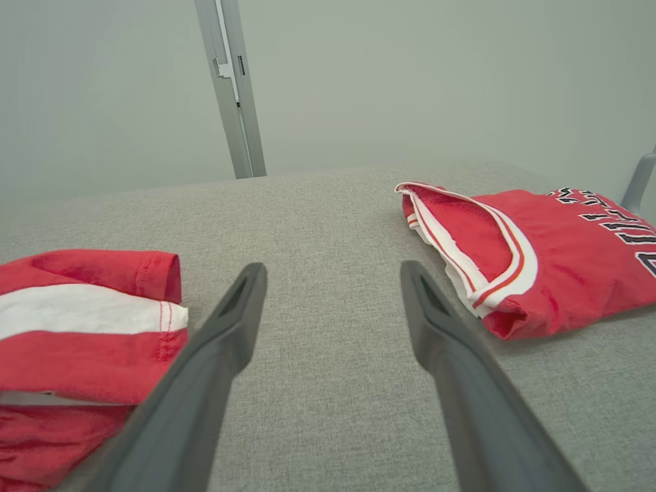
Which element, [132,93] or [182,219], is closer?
[182,219]

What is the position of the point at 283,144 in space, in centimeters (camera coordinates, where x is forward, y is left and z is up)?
(71.6, 9.6, 21.8)

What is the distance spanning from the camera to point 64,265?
203mm

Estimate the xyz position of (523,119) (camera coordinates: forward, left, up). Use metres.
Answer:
(0.710, -0.413, 0.267)

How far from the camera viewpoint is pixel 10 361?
0.15 meters

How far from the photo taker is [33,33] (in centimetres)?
55.8

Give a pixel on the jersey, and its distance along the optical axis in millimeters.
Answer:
(568,253), 250 millimeters

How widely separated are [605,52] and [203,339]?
89.7 centimetres

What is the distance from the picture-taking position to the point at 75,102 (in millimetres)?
633

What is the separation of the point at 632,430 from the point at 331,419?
0.17m

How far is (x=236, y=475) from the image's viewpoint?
0.555 ft

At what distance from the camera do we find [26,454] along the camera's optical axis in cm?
14.7

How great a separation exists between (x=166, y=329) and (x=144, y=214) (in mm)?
224

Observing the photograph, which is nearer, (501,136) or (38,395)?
(38,395)

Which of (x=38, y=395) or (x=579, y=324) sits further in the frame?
(x=579, y=324)

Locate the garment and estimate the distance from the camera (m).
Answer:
[27,342], 0.158 m

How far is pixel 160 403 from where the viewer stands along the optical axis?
0.206 feet

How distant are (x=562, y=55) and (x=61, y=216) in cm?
88.2

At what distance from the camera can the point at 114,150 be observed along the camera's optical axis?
69.2 cm
